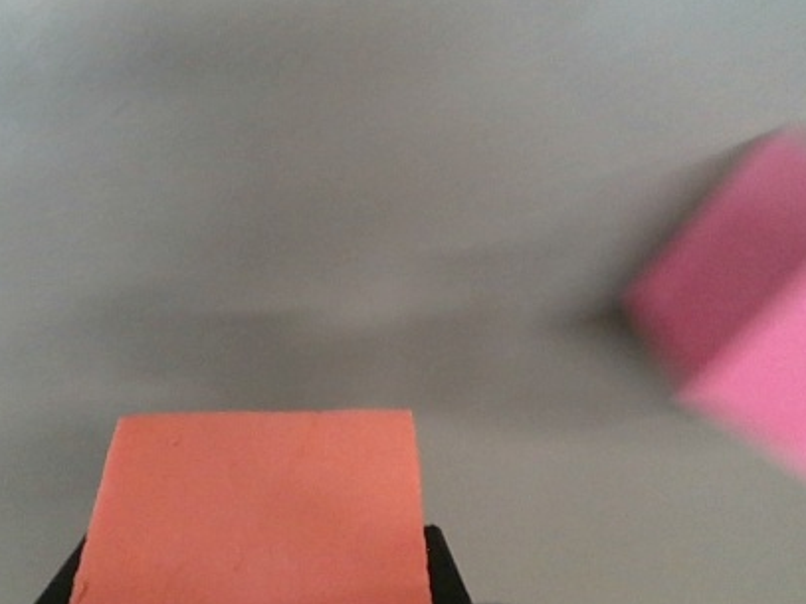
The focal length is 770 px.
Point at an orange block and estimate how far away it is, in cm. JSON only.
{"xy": [252, 601], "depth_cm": 12.9}
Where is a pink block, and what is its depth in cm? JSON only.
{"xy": [793, 307], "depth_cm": 16.6}
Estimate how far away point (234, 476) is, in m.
0.153
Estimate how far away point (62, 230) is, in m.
0.253
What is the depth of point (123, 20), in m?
0.223
